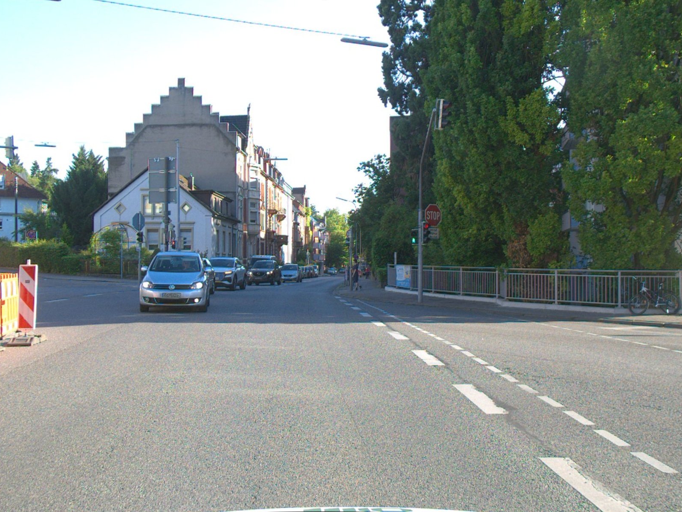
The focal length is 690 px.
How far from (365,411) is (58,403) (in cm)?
304

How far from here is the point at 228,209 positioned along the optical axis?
71.0 meters

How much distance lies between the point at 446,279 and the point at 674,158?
11.8m

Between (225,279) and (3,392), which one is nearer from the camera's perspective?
(3,392)

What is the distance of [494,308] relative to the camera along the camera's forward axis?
79.6 feet

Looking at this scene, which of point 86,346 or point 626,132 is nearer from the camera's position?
point 86,346

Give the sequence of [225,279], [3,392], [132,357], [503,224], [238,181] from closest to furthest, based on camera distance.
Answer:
[3,392], [132,357], [503,224], [225,279], [238,181]

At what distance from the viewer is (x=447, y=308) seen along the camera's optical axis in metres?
23.1

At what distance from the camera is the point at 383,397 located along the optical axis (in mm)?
7398

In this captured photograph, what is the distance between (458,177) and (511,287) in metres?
6.17

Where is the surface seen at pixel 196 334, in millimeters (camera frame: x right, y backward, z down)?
(-2727, -12887, 1399)

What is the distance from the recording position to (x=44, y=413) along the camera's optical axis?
6440 millimetres

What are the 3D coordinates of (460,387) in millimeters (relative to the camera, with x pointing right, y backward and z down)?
(1381, -7994, 1441)

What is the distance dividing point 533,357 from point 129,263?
41.7 m

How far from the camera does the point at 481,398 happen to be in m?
7.50

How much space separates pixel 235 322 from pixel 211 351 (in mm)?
4626

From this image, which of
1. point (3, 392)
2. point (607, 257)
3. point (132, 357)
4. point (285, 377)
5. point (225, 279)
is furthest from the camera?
point (225, 279)

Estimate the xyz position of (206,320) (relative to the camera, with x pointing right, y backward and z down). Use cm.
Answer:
(-307, -1561, 139)

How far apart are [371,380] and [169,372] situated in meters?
2.59

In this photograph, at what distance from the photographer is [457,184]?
88.1ft

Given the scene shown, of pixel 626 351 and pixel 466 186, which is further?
pixel 466 186

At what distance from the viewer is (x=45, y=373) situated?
8.64 metres

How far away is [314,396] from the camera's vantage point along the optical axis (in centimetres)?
739
